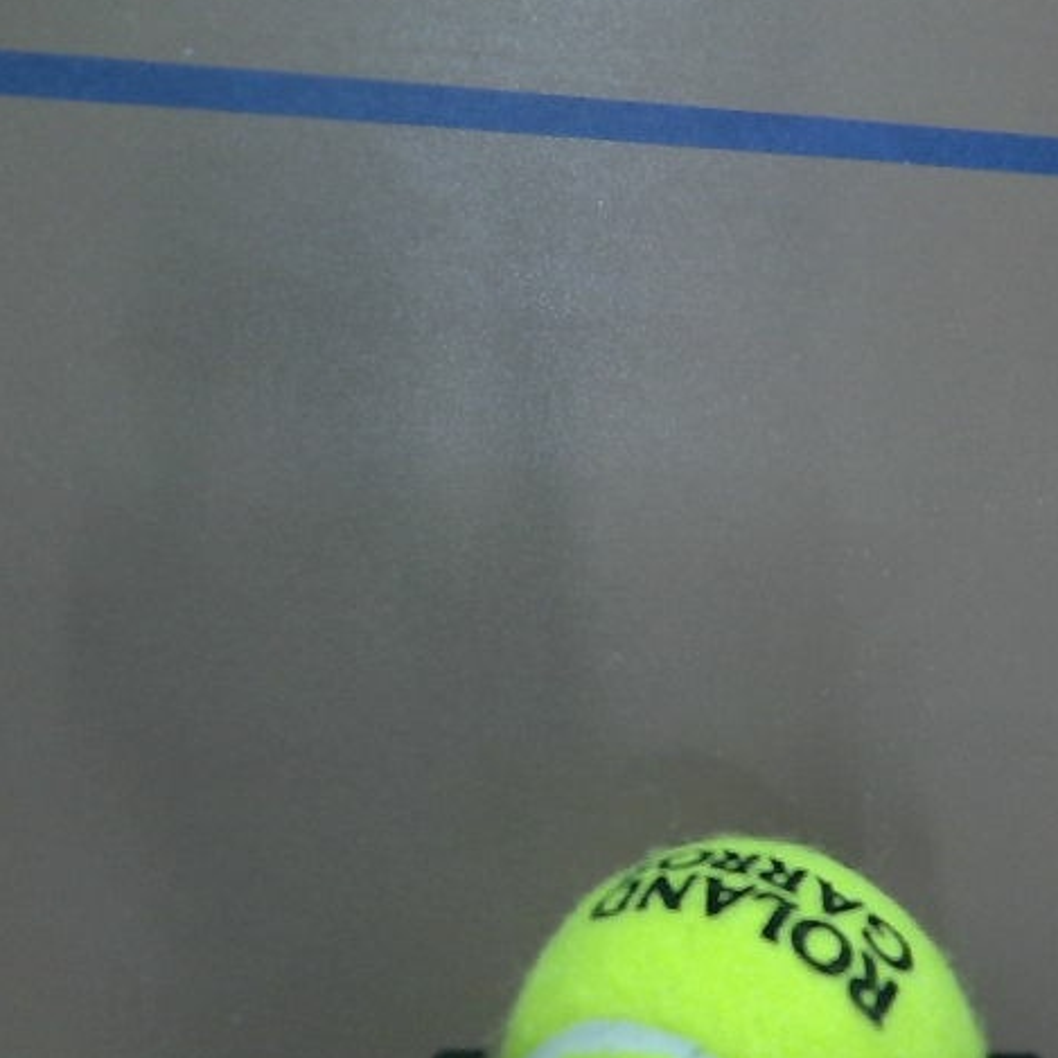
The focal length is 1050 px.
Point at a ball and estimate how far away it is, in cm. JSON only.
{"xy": [727, 953], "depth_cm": 12.7}
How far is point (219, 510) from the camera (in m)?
0.190
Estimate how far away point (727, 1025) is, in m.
0.120
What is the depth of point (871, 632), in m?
0.206
